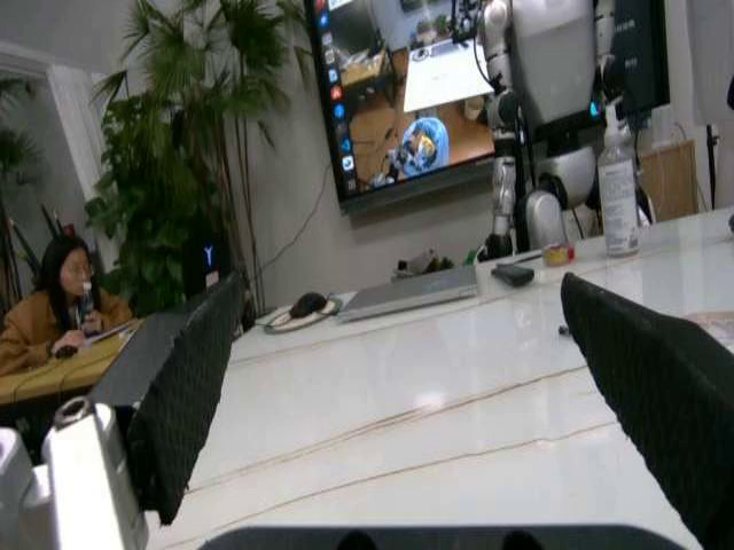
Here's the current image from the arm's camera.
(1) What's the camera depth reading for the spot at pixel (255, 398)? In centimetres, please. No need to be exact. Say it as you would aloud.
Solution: sixty-two centimetres
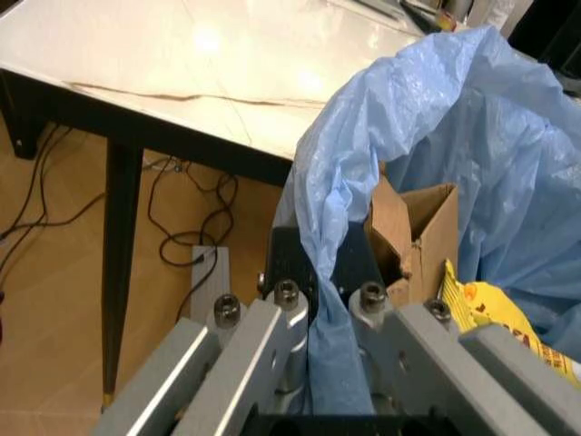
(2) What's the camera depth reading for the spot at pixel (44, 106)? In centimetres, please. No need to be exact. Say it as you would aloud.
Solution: twenty-nine centimetres
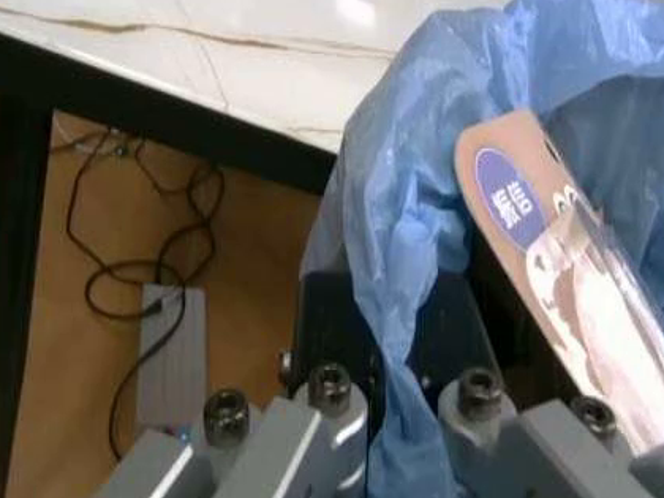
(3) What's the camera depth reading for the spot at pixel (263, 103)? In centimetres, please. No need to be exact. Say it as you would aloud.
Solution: thirty-six centimetres
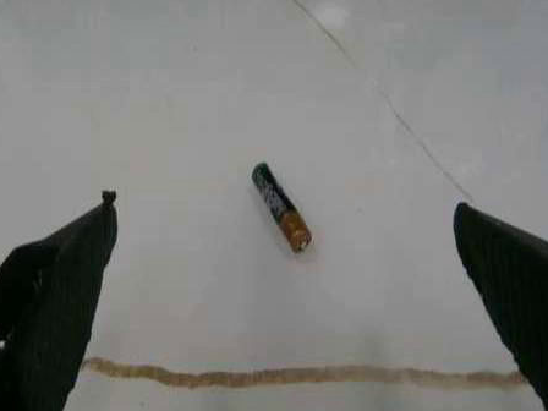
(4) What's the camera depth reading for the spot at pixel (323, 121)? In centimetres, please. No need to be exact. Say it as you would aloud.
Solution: twenty-four centimetres
